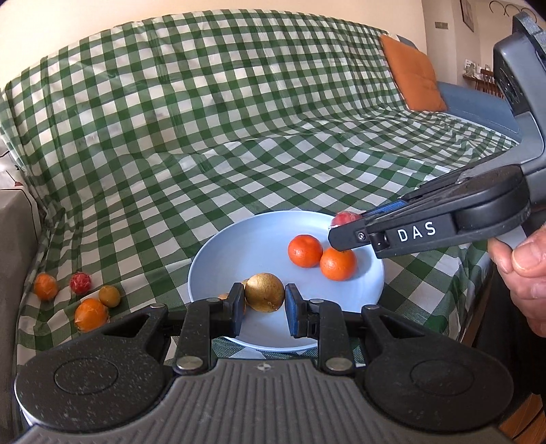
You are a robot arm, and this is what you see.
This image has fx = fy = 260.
how far away is point [393, 171] from point [196, 208]
A) 170 mm B) 364 mm
=> B) 364 mm
Check if point [393, 171] is closer to camera than point [282, 39].
A) No B) Yes
=> B) Yes
Which has the larger depth value, point [235, 274] or point [160, 105]?
A) point [235, 274] B) point [160, 105]
=> B) point [160, 105]
What's the depth to point [253, 214]?
A) 3275 mm B) 384 mm C) 785 mm D) 1603 mm
=> B) 384 mm
Estimate depth: point [81, 113].
A) 422 mm B) 681 mm
=> A) 422 mm
the camera and point [196, 208] less than 1000 mm apart?
A) No B) Yes
=> B) Yes
Next, the distance between point [253, 214] and point [282, 39].
A) 624 mm B) 418 mm
=> A) 624 mm
